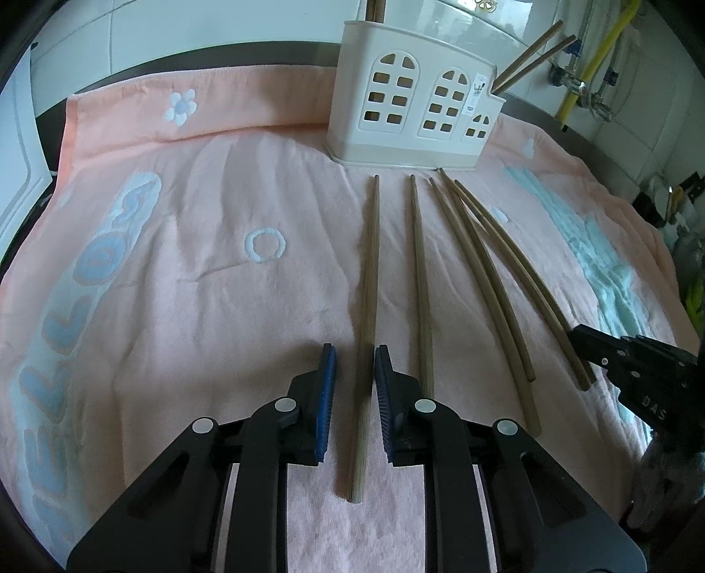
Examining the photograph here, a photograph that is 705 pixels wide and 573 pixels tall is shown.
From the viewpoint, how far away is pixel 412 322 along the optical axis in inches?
5.74

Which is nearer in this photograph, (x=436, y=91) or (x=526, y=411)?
(x=526, y=411)

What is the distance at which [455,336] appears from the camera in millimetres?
145

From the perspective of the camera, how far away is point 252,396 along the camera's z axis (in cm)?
10.7

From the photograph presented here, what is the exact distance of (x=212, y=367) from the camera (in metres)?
0.110

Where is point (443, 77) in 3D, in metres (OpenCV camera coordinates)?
(0.081, -0.191, 0.185)

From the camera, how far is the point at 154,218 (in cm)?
16.2

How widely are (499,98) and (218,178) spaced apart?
0.304m

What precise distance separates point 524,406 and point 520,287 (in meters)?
0.095

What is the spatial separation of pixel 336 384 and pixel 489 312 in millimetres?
109

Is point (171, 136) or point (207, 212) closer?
point (207, 212)

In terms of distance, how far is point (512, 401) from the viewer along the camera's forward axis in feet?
0.406

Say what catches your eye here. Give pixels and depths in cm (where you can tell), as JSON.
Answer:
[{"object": "pink towel", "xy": [198, 282], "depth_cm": 13.6}, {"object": "yellow hose", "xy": [591, 66]}, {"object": "cream utensil holder", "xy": [410, 115], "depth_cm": 21.6}]

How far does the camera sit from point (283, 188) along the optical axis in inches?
7.97

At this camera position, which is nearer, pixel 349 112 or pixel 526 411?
pixel 526 411

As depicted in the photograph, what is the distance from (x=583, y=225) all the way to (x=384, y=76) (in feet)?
1.199

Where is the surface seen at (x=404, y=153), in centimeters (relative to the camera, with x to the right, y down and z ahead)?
(5.0, -13.4, 25.0)

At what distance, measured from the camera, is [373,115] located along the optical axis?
0.211 m
